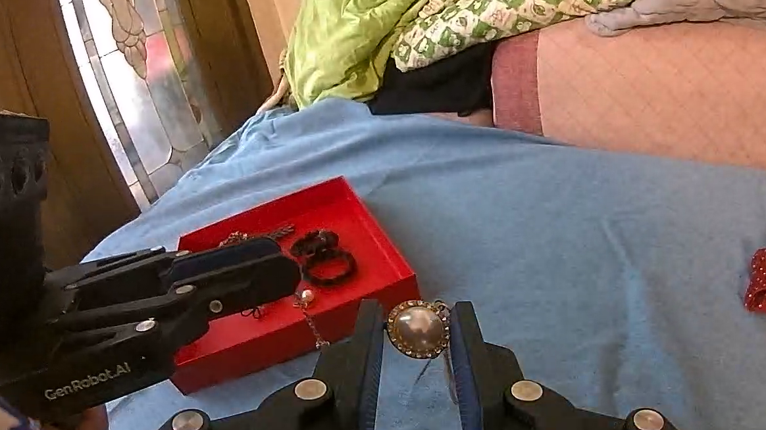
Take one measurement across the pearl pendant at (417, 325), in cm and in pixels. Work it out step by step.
Physical span ≈ 1.8 cm
Edges: (416, 358), (418, 300)
Span in the image = √((418 - 416)² + (358 - 300)²) = 58 px
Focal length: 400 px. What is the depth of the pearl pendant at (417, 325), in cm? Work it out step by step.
Depth = focal length × physical span / span in the image = 400 × 1.8 / 58 = 12.4 cm
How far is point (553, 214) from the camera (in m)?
0.419
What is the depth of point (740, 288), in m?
0.256
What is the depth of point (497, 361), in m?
0.090
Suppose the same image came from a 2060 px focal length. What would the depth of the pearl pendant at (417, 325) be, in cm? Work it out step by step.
Depth = focal length × physical span / span in the image = 2060 × 1.8 / 58 = 63.9 cm
